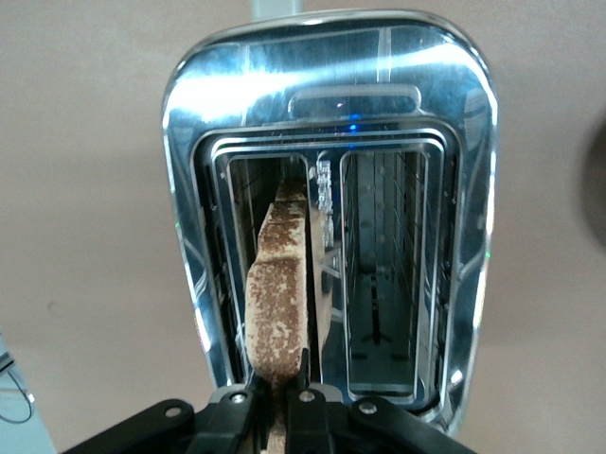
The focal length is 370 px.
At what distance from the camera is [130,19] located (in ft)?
1.057

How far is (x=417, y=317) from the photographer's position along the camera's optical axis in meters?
0.193

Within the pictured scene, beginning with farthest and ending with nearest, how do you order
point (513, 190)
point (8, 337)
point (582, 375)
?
point (8, 337) → point (582, 375) → point (513, 190)

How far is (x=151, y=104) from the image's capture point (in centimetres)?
34.6

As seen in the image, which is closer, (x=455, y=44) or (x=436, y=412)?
(x=455, y=44)

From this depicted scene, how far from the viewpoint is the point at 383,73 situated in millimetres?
144

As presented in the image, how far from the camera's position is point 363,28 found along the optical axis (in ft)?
0.461

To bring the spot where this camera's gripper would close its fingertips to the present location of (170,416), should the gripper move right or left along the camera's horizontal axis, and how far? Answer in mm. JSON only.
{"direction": "left", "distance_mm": 29}

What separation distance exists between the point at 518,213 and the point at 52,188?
0.475 metres

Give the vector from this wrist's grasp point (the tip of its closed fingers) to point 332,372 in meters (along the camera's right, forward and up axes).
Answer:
(0.025, 0.041, -0.017)

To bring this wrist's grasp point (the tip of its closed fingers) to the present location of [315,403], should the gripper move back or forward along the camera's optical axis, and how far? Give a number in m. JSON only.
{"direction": "back", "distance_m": 0.050}

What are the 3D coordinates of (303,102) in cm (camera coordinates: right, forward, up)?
(-0.1, 15.2, 5.3)

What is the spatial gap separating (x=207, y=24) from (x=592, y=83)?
322 mm

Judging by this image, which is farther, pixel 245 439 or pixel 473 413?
pixel 473 413

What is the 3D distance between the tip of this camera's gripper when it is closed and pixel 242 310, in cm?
4.5

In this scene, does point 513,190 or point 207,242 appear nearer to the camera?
point 207,242

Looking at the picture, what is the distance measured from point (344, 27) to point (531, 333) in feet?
1.230

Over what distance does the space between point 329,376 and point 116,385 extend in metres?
0.409

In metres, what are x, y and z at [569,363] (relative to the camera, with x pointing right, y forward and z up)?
(0.281, 0.387, -0.141)

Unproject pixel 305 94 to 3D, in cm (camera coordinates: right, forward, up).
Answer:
(0.0, 15.1, 5.7)

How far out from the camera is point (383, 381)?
21.3 centimetres

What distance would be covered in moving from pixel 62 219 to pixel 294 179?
34.2cm

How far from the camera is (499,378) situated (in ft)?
1.332

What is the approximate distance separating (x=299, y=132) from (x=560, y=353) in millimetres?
394

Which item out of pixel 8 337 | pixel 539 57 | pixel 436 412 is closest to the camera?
pixel 436 412

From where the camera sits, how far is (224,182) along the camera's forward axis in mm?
172

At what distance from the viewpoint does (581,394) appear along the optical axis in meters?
0.399
